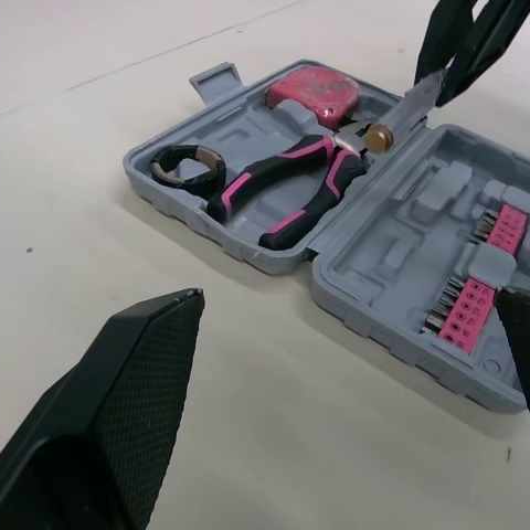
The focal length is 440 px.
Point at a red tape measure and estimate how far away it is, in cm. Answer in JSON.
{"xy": [313, 89], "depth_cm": 32.0}
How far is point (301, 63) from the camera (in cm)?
34.8
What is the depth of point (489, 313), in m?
0.21
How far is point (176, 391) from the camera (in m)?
0.09
